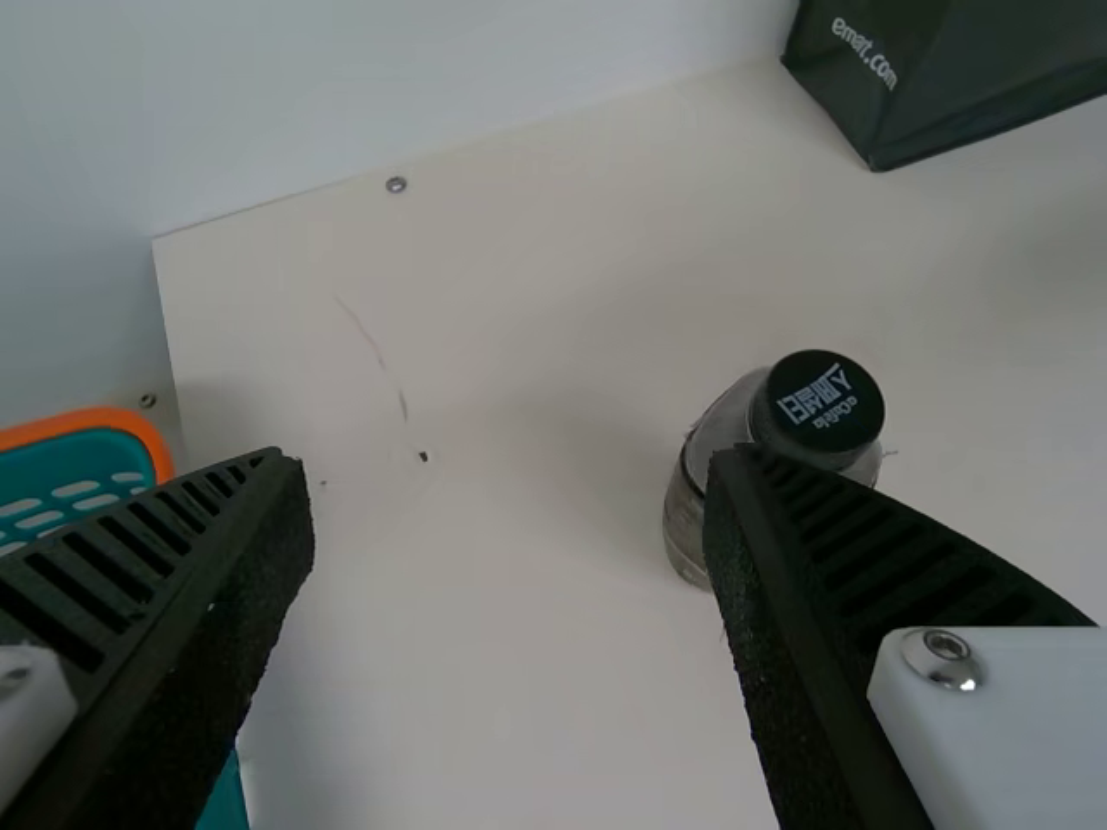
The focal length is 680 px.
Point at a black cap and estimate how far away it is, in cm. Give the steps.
Location: (817, 414)
Edges: (763, 383), (879, 432)
Size in the image = sqrt((879 - 763)^2 + (432 - 383)^2) = 126 px
True size ≈ 3.8 cm
Distance from the camera = focal length * true size / size in the image = 680 * 3.8 / 126 = 20.5 cm
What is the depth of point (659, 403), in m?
0.40
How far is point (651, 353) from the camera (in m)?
0.41
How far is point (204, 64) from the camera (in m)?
0.38
